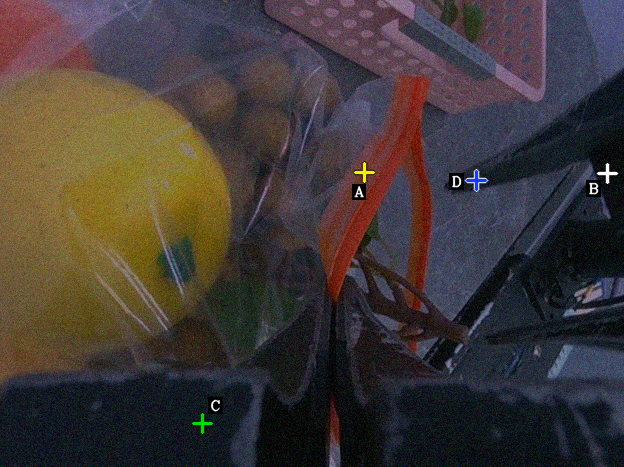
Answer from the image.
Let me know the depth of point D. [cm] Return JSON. {"estimate_cm": 19.9}
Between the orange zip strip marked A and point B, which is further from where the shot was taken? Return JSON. {"estimate": "point B"}
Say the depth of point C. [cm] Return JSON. {"estimate_cm": 3.4}
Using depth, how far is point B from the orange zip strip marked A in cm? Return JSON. {"estimate_cm": 13.0}
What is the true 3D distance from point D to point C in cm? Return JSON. {"estimate_cm": 18.7}
